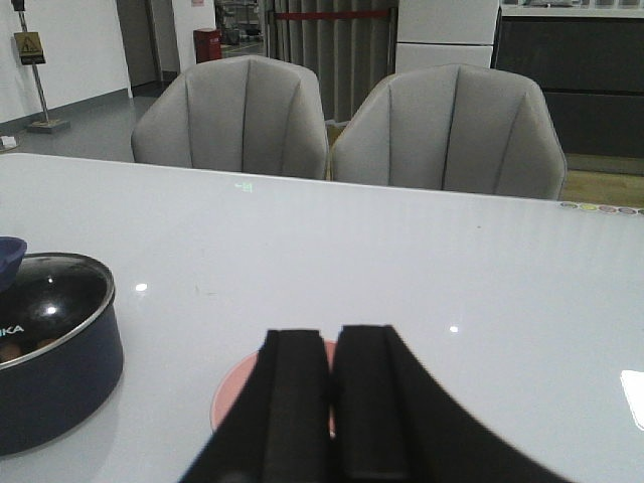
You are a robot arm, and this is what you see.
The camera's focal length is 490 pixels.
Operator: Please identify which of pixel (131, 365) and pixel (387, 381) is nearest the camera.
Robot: Pixel (387, 381) is closer.
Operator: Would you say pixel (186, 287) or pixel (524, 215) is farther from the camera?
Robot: Pixel (524, 215), I'd say.
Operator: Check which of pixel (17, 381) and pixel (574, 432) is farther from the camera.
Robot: Farther: pixel (574, 432)
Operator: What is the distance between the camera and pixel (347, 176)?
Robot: I'd say 1.114 meters.
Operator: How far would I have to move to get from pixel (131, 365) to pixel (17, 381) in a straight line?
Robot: Close to 0.133 meters.
